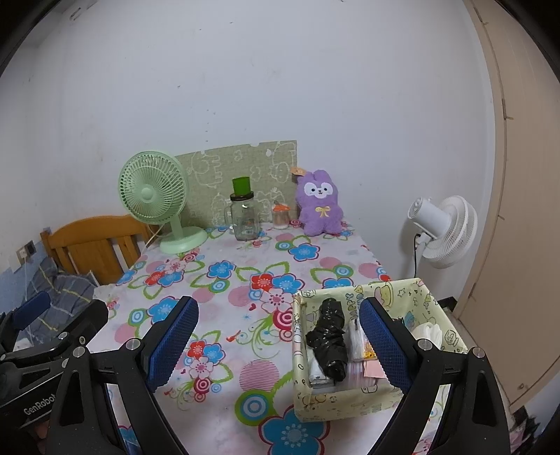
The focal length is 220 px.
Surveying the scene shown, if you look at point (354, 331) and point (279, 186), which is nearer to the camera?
point (354, 331)

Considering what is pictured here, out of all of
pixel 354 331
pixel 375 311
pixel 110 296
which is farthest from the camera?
pixel 110 296

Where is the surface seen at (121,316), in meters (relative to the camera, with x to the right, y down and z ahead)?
(-0.350, 0.171, 0.365)

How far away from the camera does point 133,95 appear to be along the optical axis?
1.736 feet

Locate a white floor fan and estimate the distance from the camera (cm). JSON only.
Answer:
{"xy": [442, 230], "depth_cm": 59.9}

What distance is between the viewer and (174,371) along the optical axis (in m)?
0.263

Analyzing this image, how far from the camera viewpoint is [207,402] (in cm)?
22.1

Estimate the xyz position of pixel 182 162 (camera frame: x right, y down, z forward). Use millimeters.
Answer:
(-335, -272, 671)

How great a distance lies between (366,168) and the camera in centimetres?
70.1

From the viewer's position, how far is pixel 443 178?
2.322 ft

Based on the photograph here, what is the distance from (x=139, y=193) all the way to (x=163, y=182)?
0.259ft

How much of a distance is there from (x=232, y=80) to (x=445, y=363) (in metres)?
0.788

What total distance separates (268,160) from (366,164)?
349mm

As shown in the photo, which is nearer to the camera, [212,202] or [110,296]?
[110,296]

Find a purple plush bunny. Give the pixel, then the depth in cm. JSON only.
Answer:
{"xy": [319, 204], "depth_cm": 62.8}

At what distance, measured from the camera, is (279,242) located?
0.624 metres

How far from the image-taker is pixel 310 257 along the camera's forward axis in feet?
1.767

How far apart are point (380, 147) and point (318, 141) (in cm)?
23.5

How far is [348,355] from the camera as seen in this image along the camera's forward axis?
0.750ft

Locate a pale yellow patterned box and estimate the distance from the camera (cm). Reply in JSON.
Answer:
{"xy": [350, 402], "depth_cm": 13.9}
